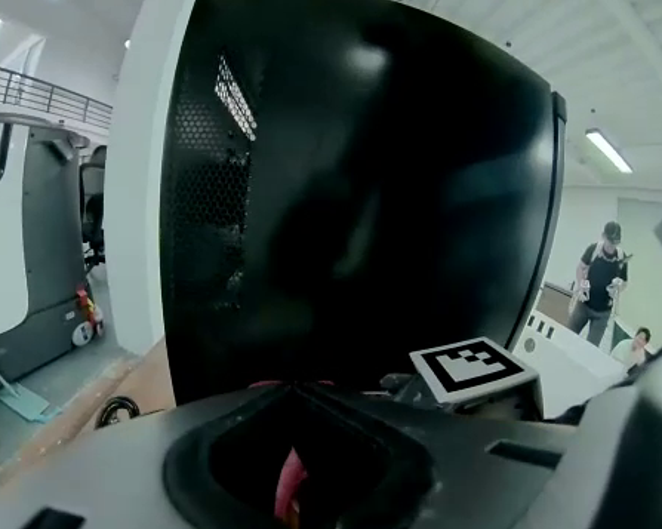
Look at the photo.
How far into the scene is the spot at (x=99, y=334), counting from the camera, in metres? 0.822 metres.
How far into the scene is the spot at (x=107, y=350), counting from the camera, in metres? 0.793 metres.
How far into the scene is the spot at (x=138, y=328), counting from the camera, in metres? 0.818 metres.
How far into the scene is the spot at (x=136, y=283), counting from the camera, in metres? 0.755 metres.
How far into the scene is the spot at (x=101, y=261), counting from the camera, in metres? 1.440 metres.
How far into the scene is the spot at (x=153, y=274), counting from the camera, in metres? 0.800 metres.
